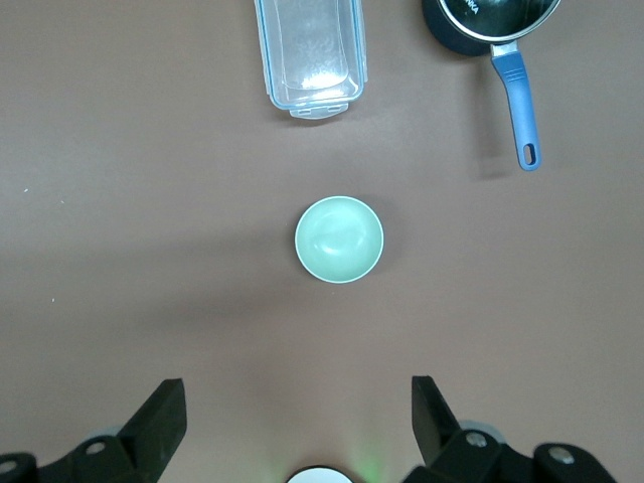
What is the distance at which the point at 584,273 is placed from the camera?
25.49 inches

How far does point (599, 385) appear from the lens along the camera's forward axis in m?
0.687

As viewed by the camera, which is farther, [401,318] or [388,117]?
[401,318]

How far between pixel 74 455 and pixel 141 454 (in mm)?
19

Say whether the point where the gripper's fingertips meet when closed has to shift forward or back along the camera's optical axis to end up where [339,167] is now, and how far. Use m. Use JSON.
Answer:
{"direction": "forward", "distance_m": 0.455}

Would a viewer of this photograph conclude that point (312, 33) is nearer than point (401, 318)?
Yes

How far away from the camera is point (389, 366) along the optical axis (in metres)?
0.679

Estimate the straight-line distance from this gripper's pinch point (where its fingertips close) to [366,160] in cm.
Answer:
49.8

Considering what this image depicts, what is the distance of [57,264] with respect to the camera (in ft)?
2.114

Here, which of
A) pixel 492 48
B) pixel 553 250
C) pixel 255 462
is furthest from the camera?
pixel 255 462

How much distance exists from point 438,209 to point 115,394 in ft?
2.125

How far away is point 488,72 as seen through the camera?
591 millimetres

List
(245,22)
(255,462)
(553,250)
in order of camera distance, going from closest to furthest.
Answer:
(245,22), (553,250), (255,462)

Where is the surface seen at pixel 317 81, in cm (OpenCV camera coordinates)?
(-1.0, -22.5, 53.9)

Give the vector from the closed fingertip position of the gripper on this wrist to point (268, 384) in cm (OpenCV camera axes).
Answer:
(-8.8, 18.9, 51.9)

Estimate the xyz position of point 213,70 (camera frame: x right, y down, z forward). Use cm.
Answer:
(-16.9, -26.2, 58.9)

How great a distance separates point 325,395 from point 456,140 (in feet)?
1.590

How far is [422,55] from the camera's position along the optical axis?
1.923ft

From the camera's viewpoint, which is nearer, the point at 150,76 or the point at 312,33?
the point at 312,33

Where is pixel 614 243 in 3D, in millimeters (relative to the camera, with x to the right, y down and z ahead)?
(479, 0, 637)

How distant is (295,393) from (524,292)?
43.2 cm

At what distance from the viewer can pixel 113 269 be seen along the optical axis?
0.646 metres

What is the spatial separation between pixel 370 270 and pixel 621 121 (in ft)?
1.489

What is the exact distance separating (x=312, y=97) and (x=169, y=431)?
0.485m

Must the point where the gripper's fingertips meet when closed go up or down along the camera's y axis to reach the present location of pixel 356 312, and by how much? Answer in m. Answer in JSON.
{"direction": "down", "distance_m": 0.058}

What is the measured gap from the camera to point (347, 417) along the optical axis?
0.695m

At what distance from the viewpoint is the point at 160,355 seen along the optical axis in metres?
0.673
